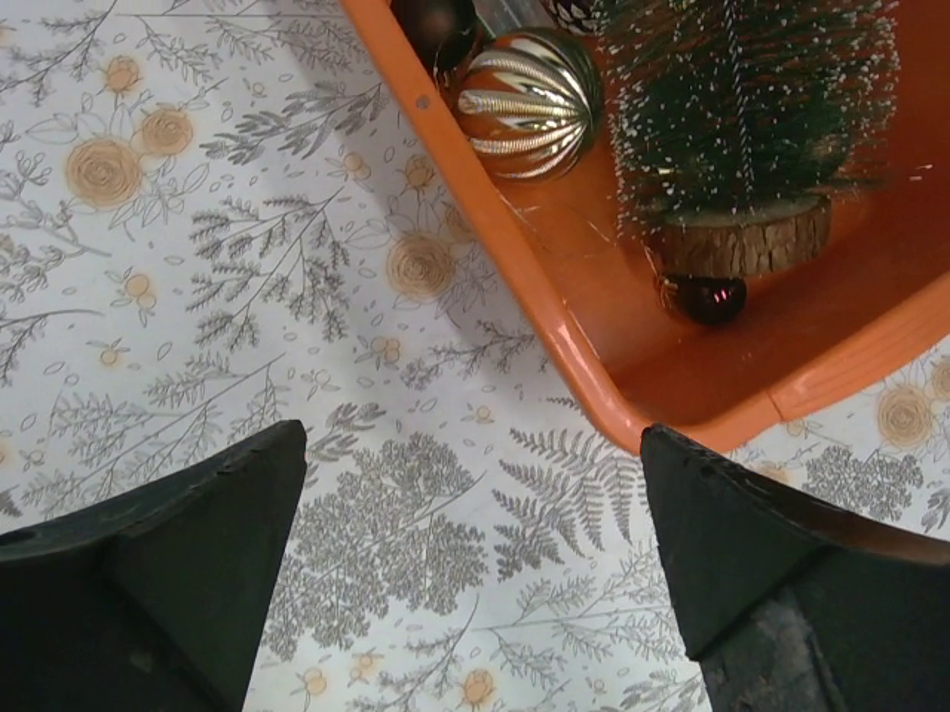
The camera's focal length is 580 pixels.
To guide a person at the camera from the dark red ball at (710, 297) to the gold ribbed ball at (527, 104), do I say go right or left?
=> Left.
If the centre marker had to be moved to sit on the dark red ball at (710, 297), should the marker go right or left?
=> Right.
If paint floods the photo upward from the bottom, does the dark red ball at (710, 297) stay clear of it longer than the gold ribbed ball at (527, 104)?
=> No.
